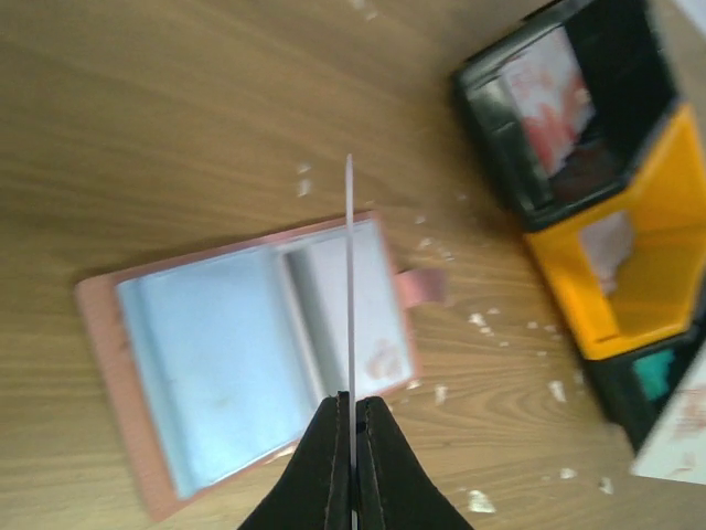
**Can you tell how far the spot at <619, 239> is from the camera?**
approximately 39.1 centimeters

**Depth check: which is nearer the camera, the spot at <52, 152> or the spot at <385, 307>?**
the spot at <52, 152>

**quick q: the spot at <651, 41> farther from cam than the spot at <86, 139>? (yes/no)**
yes

